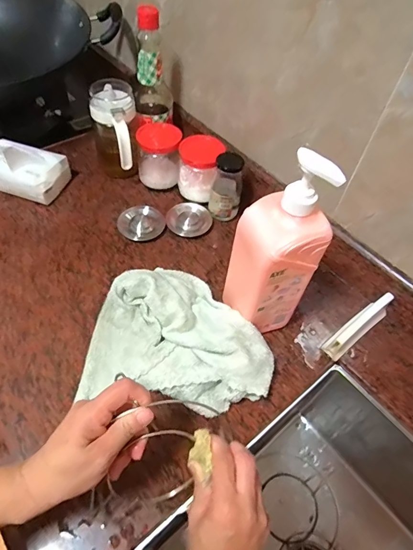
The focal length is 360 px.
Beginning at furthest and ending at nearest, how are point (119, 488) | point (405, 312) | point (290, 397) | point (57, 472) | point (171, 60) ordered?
1. point (171, 60)
2. point (405, 312)
3. point (290, 397)
4. point (119, 488)
5. point (57, 472)

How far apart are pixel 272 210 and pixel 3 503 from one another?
0.37m

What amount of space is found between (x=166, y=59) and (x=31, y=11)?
1.131ft

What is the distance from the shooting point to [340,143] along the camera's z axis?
532mm

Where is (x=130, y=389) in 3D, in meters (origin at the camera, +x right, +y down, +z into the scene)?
(-0.069, 0.104, 0.332)

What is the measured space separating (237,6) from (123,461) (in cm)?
63.4

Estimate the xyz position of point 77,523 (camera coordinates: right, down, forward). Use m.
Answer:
(-0.141, 0.272, 0.399)

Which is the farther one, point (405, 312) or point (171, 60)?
point (171, 60)

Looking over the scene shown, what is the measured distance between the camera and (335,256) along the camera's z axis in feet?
2.04

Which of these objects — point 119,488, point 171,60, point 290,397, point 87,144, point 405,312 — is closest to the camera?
point 119,488

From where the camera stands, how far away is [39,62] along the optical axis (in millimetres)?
781

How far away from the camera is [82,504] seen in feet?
1.34

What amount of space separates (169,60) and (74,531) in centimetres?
79.5

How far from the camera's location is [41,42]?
801 mm

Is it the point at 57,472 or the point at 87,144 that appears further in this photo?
the point at 87,144

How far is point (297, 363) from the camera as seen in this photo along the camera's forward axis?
0.53 m

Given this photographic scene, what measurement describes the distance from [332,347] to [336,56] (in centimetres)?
39.9

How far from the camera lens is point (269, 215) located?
16.42 inches

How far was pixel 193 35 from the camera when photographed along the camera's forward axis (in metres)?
0.65

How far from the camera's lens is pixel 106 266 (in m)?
0.61

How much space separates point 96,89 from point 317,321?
565 millimetres

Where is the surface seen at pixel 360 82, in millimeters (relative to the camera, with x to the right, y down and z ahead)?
(198, -248, 467)

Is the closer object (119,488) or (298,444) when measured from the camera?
(119,488)
